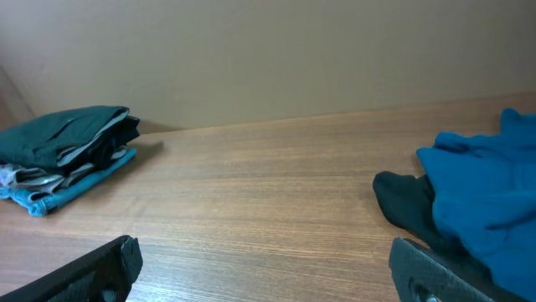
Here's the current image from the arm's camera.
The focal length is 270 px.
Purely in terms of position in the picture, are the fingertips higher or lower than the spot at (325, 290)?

Higher

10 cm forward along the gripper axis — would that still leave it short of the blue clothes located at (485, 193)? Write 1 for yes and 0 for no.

1

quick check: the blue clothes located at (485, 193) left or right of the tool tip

Right

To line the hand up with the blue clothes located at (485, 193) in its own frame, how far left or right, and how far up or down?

Right 24.4 cm and down 9.7 cm

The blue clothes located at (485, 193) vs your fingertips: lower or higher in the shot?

Higher

